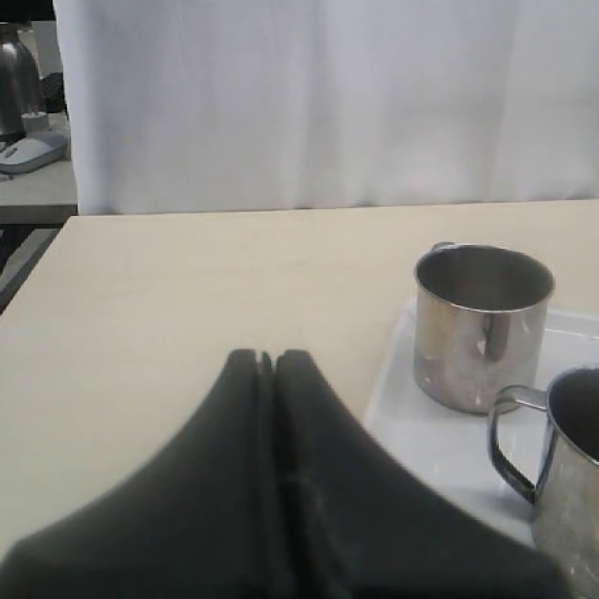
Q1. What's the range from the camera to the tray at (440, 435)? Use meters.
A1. 0.407

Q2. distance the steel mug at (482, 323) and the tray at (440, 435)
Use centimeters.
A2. 7.6

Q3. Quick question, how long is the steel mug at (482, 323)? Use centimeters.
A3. 11.1

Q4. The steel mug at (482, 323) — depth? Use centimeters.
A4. 39.0

